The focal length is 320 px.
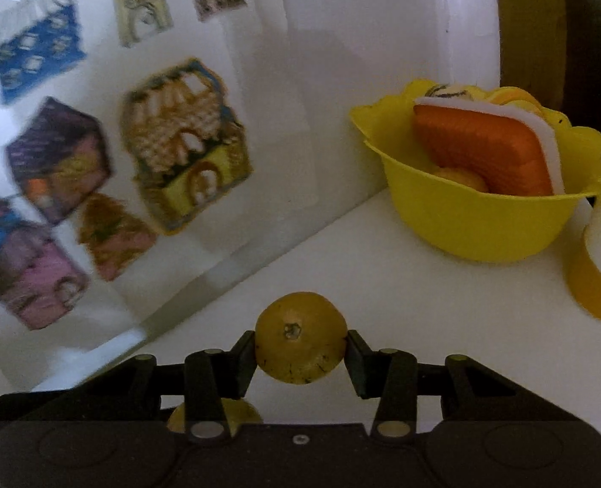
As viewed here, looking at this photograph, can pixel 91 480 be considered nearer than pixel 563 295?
Yes

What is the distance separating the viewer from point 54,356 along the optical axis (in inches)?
7.28

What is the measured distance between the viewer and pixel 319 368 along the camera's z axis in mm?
128

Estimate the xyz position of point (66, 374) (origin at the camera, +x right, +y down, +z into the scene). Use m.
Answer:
(-0.208, 0.112, 0.207)

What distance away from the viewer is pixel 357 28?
225mm

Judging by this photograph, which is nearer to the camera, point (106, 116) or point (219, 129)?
point (106, 116)

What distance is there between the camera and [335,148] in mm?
273

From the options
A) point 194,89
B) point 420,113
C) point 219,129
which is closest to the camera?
point 194,89

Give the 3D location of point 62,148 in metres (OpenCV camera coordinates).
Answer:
(-0.134, -0.057, 0.137)

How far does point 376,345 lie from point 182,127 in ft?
0.639

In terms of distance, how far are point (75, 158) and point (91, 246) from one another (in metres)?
0.058

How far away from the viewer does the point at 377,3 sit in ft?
0.723

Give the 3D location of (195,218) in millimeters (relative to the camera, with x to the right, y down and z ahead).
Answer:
(-75, -19, 217)

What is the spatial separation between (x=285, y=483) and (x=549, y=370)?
0.214 metres

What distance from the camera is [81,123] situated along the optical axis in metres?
0.139

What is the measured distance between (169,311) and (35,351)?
12.6 centimetres

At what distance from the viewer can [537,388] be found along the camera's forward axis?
150 mm

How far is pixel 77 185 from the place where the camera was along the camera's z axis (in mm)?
152

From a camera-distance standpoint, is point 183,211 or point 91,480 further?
point 183,211

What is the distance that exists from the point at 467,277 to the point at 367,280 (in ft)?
0.273

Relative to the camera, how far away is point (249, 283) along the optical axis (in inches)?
10.79

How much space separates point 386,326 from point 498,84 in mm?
297

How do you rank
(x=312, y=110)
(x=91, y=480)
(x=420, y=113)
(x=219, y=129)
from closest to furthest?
1. (x=91, y=480)
2. (x=219, y=129)
3. (x=312, y=110)
4. (x=420, y=113)
